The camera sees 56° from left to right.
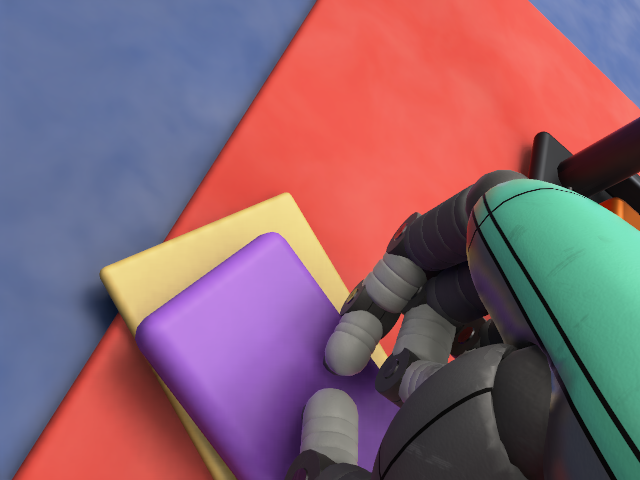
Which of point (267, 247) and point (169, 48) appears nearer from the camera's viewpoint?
point (267, 247)

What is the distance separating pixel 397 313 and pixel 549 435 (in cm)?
10.1

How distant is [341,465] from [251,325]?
0.165ft

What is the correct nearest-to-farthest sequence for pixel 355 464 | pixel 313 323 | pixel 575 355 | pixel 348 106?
pixel 575 355
pixel 355 464
pixel 313 323
pixel 348 106

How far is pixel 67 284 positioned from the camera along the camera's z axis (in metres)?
0.183

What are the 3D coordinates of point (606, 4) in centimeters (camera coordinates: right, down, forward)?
(25.2, -20.7, 53.3)

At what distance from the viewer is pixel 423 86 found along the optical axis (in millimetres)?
314

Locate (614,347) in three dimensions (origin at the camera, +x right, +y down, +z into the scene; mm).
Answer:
(41, 15, 84)

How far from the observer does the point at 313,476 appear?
14.7 centimetres

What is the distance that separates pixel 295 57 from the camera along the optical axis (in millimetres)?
268

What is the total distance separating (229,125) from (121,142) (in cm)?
4.6

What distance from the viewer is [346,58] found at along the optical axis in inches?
11.33

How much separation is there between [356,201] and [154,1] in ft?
0.380

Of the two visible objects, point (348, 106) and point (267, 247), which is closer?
point (267, 247)

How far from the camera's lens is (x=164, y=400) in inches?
6.99

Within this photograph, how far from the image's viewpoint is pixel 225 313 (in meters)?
0.175

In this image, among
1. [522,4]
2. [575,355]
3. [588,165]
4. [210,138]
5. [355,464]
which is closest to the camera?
[575,355]

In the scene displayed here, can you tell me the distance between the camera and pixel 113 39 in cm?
22.8

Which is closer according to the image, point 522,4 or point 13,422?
point 13,422

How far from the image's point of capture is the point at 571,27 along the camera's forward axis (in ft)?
1.543

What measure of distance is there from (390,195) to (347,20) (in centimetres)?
9.7

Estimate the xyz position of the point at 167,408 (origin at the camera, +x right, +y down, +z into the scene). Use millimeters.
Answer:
(-45, 49, 177)
